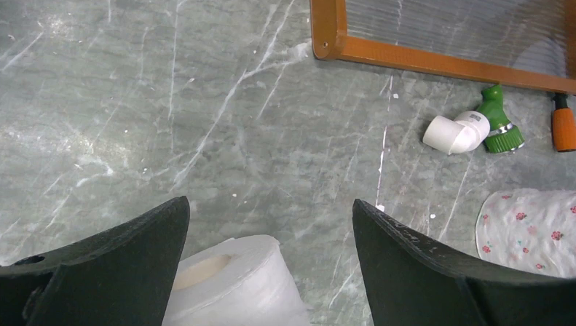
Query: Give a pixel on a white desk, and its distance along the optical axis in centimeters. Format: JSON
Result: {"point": null, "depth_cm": null}
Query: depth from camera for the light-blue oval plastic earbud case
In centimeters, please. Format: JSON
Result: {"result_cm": null}
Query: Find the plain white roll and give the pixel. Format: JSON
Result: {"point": [233, 289]}
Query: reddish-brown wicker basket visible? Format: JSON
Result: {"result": false}
